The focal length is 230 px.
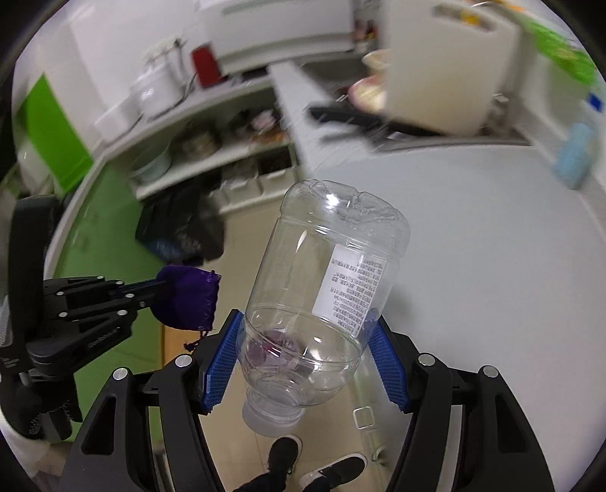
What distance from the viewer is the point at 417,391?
6.2cm

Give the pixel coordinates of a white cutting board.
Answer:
(447, 68)

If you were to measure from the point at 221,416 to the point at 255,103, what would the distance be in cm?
156.3

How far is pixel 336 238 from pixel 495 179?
29.2 centimetres

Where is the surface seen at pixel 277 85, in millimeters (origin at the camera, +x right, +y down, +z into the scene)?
(-73, -447, 484)

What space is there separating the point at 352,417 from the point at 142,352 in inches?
38.66

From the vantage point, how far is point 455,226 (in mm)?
198

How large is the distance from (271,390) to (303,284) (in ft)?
0.170

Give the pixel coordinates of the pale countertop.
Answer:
(473,246)

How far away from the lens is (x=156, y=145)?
1.102m

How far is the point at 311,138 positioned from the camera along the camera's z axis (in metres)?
0.306

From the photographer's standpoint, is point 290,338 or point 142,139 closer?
point 290,338

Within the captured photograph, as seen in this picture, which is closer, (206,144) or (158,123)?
(158,123)

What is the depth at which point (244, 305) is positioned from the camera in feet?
3.570

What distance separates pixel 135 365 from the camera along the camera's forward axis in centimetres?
75.5

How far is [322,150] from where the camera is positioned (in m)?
0.286

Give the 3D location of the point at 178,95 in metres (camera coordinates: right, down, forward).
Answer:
(-0.591, -0.753, 0.768)

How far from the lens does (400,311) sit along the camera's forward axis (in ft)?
0.552

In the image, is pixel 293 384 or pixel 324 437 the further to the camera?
pixel 324 437
